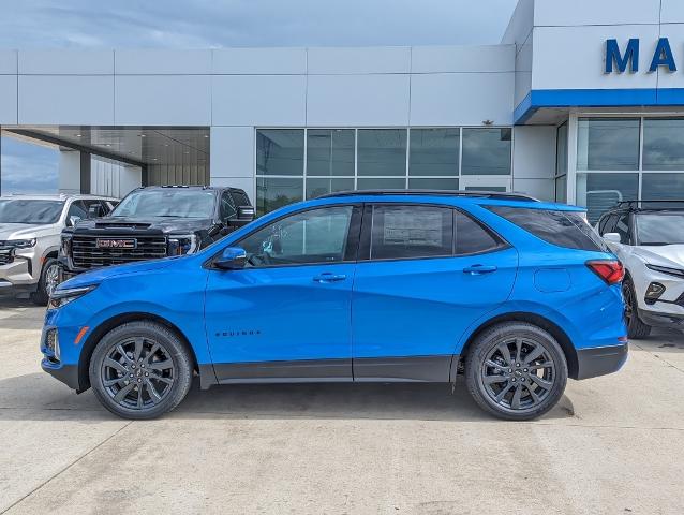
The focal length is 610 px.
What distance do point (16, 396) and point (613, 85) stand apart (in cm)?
1227

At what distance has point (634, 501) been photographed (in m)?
3.51

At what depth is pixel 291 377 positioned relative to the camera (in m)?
4.77

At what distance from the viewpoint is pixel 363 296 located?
4.70m

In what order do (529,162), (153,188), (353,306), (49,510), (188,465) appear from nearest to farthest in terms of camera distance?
(49,510)
(188,465)
(353,306)
(153,188)
(529,162)

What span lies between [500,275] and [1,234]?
8752 millimetres

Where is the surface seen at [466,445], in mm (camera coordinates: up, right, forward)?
(-1336, 887, 4340)

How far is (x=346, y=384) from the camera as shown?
5969 mm

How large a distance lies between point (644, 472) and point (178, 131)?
16.4m

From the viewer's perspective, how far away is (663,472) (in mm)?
3912

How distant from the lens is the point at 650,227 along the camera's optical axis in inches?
347

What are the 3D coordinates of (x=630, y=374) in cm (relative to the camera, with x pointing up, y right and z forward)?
(-124, 305, 645)

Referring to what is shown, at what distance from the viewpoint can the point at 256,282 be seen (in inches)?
186

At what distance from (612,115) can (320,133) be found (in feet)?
23.2

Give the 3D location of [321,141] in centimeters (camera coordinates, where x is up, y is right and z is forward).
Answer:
(307, -55, 1611)

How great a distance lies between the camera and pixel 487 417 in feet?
16.2

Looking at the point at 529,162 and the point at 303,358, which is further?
the point at 529,162

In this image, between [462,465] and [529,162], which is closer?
[462,465]

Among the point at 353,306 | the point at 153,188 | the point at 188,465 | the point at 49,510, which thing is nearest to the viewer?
the point at 49,510

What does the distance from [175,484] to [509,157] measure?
13.7m

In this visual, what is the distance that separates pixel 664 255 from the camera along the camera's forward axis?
7.89 metres

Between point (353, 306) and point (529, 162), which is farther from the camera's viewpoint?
point (529, 162)

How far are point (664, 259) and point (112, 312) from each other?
6.69 m
